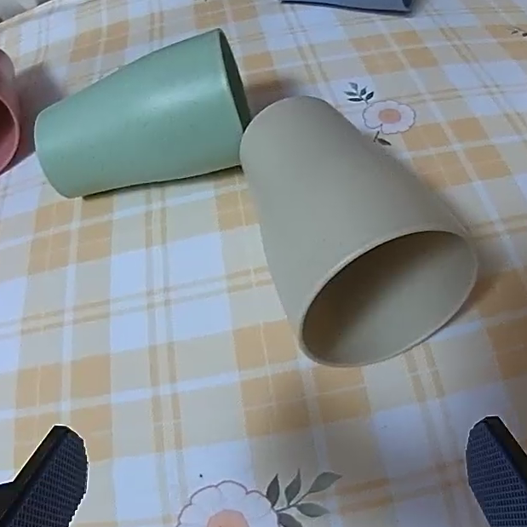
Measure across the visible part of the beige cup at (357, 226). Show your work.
True span: about 11.8 cm
Opposite edges: (302, 96), (410, 349)
Apparent span = sqrt((410 - 302)^2 + (349 - 96)^2) = 275 px
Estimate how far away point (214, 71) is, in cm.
21.9
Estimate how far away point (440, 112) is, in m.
0.283
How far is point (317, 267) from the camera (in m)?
0.162
